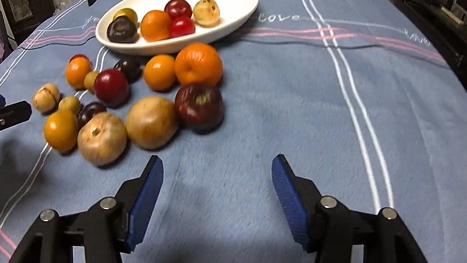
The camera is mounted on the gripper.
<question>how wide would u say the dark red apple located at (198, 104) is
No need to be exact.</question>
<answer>Just about 4 cm.</answer>
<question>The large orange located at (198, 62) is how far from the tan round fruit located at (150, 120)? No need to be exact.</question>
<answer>It's about 7 cm.</answer>
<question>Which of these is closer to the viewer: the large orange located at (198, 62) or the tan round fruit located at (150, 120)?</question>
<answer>The tan round fruit, by the look of it.</answer>
